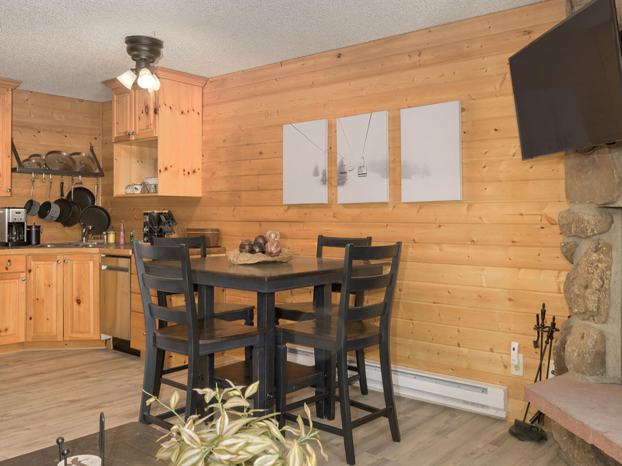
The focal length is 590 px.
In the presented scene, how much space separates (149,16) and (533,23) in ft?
7.32

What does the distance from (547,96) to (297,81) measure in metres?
2.18

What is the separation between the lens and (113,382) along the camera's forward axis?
4105 mm

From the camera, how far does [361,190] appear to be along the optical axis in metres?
4.08

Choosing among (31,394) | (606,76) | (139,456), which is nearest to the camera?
(139,456)

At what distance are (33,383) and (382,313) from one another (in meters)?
2.65

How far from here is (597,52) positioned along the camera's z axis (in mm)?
2345

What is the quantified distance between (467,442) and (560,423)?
83 centimetres

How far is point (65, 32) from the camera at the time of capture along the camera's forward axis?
157 inches

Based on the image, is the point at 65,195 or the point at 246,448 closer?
the point at 246,448

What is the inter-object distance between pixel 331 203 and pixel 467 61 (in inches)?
52.0

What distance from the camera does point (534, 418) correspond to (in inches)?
123

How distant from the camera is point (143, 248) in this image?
2875 mm

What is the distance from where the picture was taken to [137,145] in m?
5.62

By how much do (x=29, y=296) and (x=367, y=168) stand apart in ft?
10.3

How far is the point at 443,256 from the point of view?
371 cm

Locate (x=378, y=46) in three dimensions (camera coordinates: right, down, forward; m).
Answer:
(0.45, -1.24, 4.04)

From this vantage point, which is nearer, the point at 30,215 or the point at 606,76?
the point at 606,76

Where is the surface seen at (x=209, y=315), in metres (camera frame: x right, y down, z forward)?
(-0.55, 0.45, 3.17)

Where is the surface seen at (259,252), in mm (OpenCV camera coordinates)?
(-290, 117, 3330)

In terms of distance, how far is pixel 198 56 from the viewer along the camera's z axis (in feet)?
14.8

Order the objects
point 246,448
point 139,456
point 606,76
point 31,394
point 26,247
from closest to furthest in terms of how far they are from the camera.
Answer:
point 246,448, point 139,456, point 606,76, point 31,394, point 26,247

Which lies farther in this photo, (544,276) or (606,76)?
(544,276)
